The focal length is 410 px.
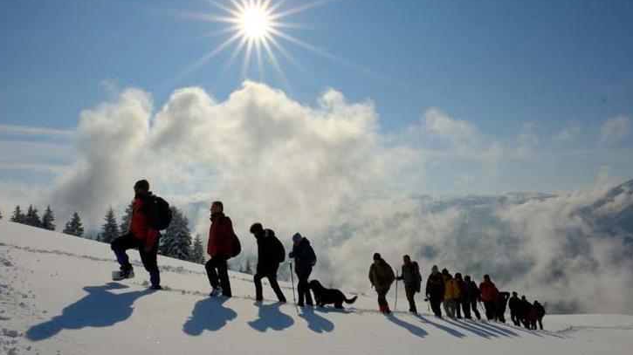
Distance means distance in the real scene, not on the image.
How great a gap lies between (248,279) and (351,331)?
52.3 ft

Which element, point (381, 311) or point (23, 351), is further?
point (381, 311)

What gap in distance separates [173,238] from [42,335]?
53.2 meters

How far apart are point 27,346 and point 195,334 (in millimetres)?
2274

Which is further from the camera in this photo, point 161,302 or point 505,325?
point 505,325

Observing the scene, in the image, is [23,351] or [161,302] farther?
[161,302]

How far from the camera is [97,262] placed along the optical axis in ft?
46.8

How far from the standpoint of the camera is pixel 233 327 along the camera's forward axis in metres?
7.29

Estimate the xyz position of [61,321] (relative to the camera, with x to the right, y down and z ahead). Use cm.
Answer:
(-356, 201, 577)

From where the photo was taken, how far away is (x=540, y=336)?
15.9 m

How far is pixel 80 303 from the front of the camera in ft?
22.3

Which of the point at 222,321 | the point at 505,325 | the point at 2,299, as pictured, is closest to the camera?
the point at 2,299

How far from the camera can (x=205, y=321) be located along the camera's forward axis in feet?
24.0

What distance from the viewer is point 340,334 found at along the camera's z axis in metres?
8.33

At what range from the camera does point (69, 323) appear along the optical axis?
5.77 m

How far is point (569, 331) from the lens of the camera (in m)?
31.5

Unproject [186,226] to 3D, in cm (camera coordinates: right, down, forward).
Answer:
(-1810, 681, 5750)

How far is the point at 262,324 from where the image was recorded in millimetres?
7933

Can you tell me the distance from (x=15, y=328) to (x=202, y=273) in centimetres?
1535

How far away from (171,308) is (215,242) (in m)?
2.83

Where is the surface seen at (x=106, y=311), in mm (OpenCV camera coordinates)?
(-3386, 2173, 6682)

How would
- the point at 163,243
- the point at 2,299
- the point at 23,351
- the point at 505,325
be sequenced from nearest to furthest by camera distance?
the point at 23,351 → the point at 2,299 → the point at 505,325 → the point at 163,243

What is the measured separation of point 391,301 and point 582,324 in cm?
2977
